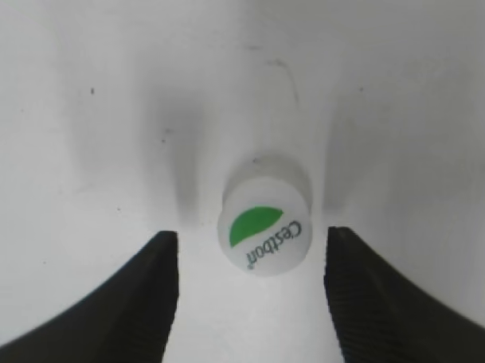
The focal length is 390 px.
**Based on the hand-eye camera, up or down to aim at the white cap?
[A] up
[B] down**
A

